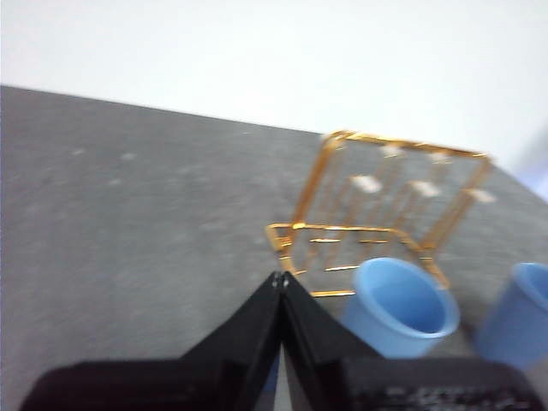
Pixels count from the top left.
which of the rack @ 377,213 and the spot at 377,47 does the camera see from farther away the spot at 377,47
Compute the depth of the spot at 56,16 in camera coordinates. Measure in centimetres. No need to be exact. 59 centimetres
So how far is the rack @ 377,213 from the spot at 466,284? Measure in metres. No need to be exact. 0.17 metres
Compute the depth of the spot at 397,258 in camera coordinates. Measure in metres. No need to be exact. 0.54 metres
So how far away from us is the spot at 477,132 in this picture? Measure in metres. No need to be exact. 1.07 metres
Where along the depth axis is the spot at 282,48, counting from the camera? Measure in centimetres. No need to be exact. 74 centimetres
